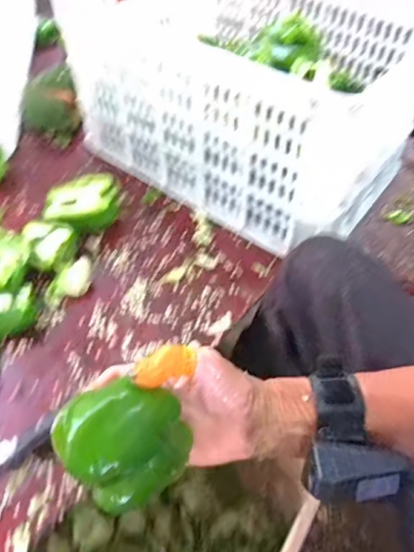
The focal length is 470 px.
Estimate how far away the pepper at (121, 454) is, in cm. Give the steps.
Edge pixels: (77, 481), (173, 394)
True size ~ 8.6 cm
Size in the image = sqrt((173 - 77)**2 + (481 - 394)**2) = 130 px
Distance from the camera = focal length * true size / size in the image = 470 * 8.6 / 130 = 31.1 cm
